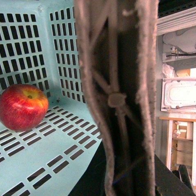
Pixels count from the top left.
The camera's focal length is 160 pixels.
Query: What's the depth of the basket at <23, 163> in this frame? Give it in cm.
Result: roughly 23.8 cm
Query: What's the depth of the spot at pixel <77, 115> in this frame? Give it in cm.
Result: roughly 33.6 cm
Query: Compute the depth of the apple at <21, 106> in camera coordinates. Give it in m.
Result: roughly 0.245 m
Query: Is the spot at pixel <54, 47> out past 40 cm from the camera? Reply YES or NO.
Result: NO
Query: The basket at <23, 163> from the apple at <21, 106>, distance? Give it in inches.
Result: roughly 3.2 in
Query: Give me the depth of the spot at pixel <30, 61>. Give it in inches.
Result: roughly 12.5 in
